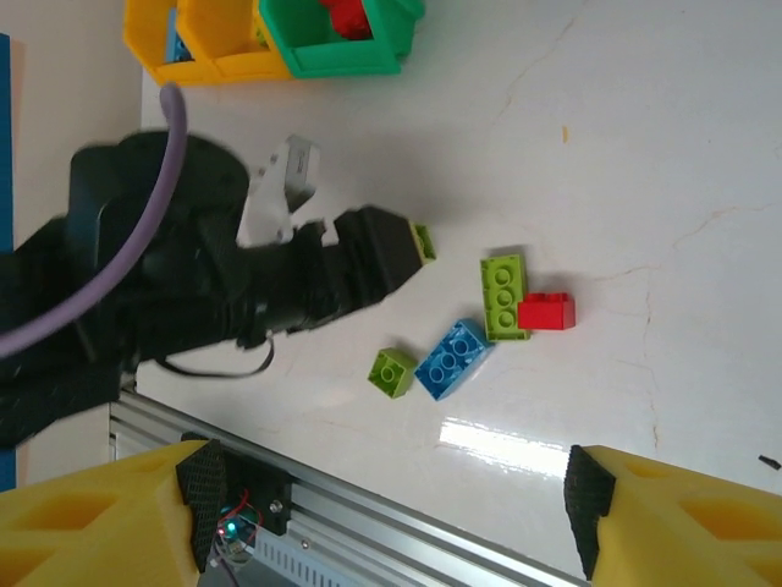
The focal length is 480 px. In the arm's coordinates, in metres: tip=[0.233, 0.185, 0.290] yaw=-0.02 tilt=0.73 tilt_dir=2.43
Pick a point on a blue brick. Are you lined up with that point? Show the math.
Blue brick: pixel (462, 347)
Spot straight below the gripper: (629, 337)
Error right in the image ≈ -0.118 m
Error up in the image ≈ -0.016 m
Image right, in the arm's axes = (cos(yaw), sin(yaw)) = (cos(-0.02), sin(-0.02)) = (1.000, -0.020)
Image up, in the arm's axes = (-sin(yaw), cos(yaw)) = (0.020, 1.000)
Move = error right · image right + error up · image up = -0.118 · (1.000, -0.020) + (-0.016) · (0.020, 1.000) = (-0.118, -0.014) m
New position = tip + move = (0.233, 0.185) + (-0.118, -0.014) = (0.115, 0.171) m
Distance to move = √((-0.118)² + (-0.014)²) = 0.119 m
Lined up (within 0.02 m)? 0.119 ≥ 0.02, so no
